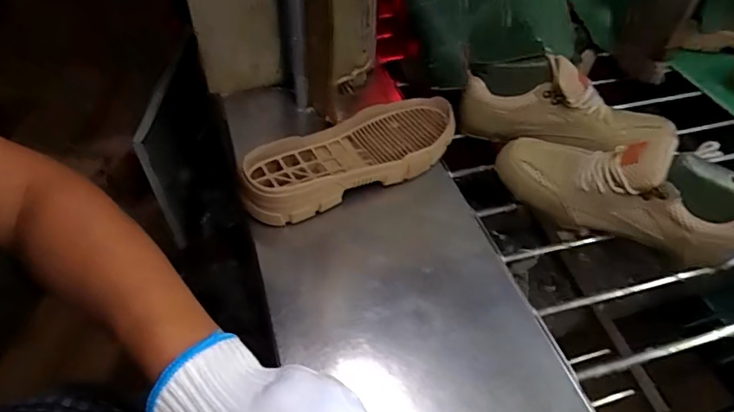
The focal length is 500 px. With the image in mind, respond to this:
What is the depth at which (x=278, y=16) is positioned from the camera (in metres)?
0.60

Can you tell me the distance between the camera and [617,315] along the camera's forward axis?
0.76m

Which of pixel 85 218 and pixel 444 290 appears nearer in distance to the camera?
pixel 85 218

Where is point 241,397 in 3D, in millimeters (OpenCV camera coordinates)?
(-74, 113, 296)

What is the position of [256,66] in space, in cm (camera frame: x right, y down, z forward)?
(-14.5, -18.3, 66.0)

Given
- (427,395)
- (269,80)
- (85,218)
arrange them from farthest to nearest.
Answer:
(269,80), (427,395), (85,218)

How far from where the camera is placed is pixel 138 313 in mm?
335

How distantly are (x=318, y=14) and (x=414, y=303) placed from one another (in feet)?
1.06

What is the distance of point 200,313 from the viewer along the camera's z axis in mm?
355

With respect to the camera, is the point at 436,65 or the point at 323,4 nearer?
the point at 323,4

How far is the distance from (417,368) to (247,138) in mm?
339

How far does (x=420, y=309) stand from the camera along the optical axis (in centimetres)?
47.7

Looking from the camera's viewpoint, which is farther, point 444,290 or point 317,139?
point 317,139

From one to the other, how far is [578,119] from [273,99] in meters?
0.39

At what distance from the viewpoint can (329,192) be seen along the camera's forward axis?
1.731ft

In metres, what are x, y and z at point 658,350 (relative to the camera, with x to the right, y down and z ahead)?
(0.281, 0.139, 0.486)

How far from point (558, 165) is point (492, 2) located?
0.25m

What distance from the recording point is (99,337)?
86.4 cm

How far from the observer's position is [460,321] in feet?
1.53

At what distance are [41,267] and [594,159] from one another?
1.715ft

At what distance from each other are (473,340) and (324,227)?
197 millimetres

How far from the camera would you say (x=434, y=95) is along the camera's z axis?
0.65 meters

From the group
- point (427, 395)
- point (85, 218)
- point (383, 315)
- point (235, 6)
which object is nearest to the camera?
point (85, 218)
